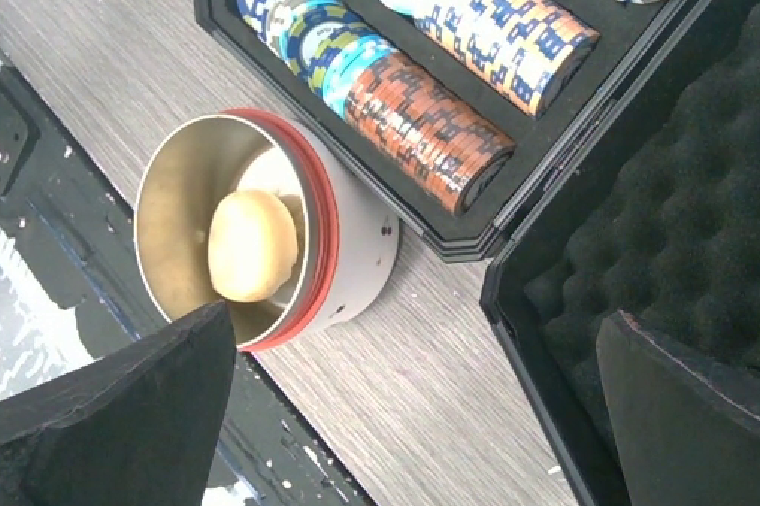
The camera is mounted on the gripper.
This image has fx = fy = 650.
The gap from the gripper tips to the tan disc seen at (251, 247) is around 0.194 meters.
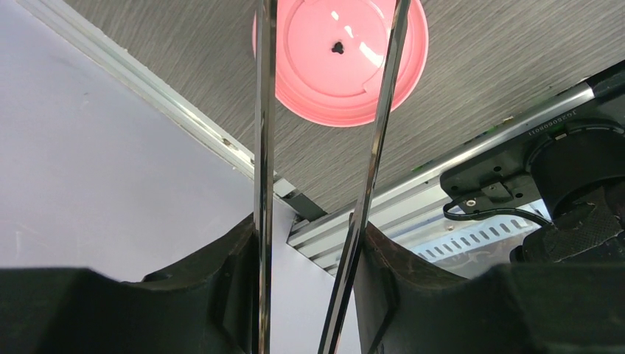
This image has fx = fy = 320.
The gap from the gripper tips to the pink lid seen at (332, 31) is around 0.148 meters.
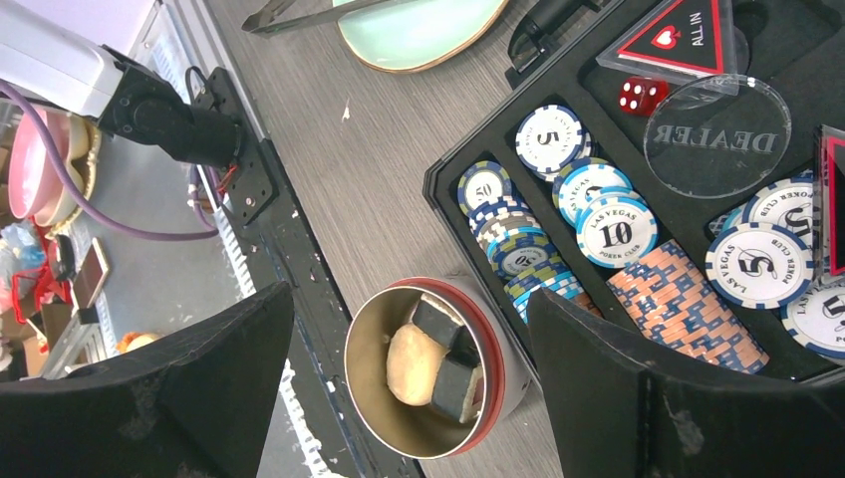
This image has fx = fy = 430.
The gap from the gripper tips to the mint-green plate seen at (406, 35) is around 0.286 meters.
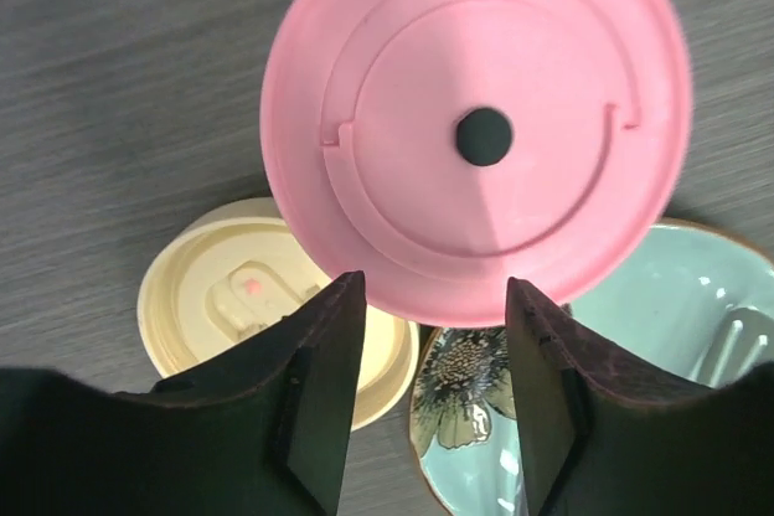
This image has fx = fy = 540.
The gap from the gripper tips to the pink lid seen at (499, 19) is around 0.073 meters.
